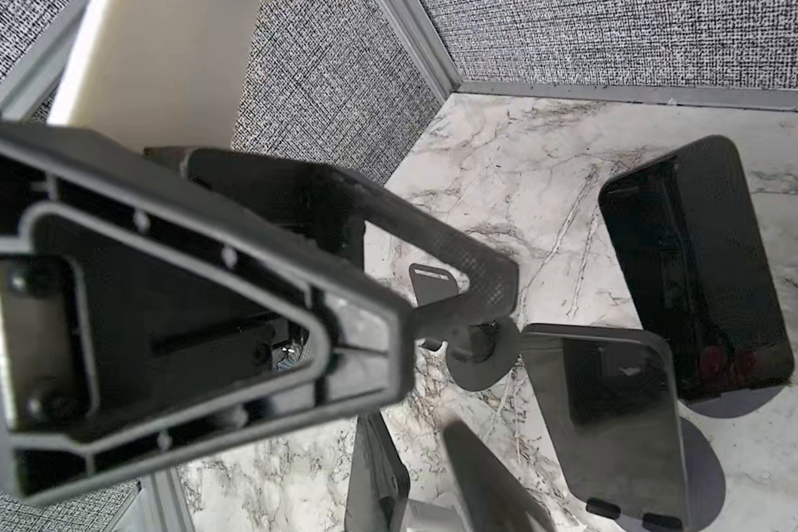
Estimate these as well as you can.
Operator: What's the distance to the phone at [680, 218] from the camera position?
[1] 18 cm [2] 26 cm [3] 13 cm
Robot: [2] 26 cm
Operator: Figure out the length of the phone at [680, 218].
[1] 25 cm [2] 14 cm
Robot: [2] 14 cm
